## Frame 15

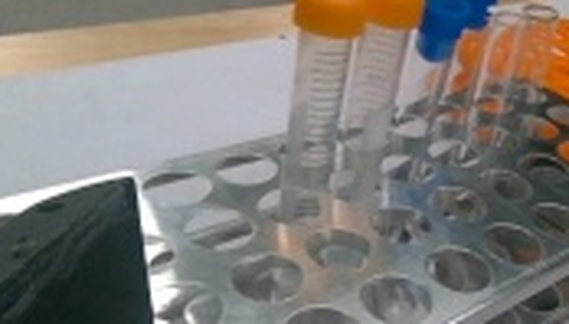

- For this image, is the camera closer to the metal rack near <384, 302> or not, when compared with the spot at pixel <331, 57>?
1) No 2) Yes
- 2
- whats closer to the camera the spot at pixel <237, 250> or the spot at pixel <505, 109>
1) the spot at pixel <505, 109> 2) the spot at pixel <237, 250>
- 2
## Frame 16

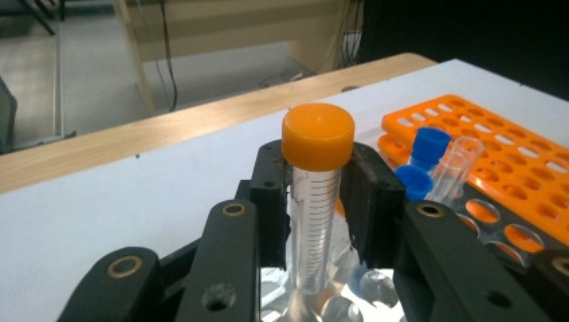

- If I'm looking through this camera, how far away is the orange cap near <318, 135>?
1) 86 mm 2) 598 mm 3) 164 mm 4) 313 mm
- 1
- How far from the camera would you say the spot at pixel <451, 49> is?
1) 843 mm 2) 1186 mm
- 2
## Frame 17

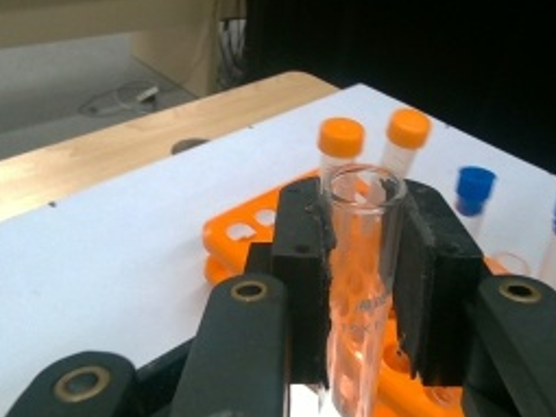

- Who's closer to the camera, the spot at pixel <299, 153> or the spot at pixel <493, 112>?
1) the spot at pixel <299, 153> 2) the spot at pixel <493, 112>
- 1
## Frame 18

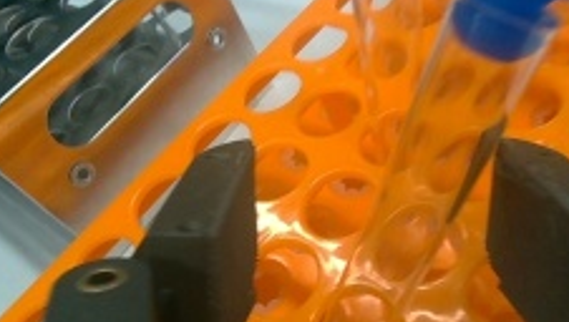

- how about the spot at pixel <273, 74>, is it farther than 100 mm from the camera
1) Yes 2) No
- 1
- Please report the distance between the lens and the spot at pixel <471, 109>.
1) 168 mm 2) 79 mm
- 2
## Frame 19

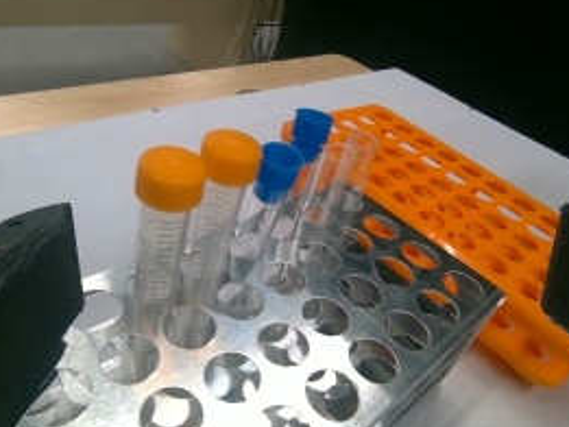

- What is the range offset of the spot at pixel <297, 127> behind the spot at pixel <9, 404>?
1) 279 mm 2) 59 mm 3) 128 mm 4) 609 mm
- 3
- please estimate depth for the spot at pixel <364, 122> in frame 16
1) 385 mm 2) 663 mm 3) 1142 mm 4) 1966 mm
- 1
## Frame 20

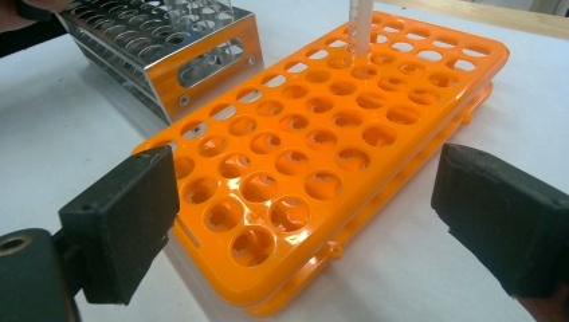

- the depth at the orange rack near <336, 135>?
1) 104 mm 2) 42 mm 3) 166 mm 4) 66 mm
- 3
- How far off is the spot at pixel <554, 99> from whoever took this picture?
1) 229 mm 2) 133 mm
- 1
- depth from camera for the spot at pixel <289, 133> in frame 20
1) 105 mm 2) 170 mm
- 2
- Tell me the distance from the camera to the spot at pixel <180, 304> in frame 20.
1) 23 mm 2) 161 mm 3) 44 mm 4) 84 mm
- 2
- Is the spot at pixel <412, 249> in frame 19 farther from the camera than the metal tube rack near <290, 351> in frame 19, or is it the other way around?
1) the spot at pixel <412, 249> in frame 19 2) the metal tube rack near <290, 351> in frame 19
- 1
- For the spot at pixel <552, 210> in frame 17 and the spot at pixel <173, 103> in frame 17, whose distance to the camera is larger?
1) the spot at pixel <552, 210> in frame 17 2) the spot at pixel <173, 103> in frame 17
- 2
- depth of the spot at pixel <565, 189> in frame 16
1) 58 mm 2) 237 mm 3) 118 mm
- 2
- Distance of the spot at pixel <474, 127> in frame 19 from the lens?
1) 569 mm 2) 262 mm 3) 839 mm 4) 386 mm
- 1
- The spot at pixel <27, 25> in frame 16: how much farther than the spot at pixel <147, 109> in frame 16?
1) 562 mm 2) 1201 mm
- 2
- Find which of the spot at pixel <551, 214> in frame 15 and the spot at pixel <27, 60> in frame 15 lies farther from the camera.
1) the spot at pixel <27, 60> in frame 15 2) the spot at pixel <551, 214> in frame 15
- 1
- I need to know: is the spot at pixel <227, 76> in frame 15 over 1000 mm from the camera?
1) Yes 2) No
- 2
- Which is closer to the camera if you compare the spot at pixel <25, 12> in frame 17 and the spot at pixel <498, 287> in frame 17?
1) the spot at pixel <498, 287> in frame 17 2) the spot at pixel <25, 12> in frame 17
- 1
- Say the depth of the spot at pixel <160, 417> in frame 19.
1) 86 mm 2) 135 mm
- 2
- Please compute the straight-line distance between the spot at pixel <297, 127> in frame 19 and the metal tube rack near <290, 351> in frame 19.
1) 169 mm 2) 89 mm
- 2
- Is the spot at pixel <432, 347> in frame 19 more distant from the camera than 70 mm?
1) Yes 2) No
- 1
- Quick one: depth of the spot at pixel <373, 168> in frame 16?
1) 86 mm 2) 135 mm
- 1
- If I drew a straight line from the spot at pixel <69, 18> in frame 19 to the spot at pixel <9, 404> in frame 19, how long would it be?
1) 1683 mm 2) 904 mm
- 1
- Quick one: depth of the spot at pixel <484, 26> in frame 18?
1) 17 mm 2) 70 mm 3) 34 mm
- 2
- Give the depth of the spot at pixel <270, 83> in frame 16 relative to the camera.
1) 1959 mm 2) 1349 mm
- 1
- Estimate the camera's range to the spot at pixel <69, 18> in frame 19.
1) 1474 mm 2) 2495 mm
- 1
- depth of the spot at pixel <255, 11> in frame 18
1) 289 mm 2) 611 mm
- 1
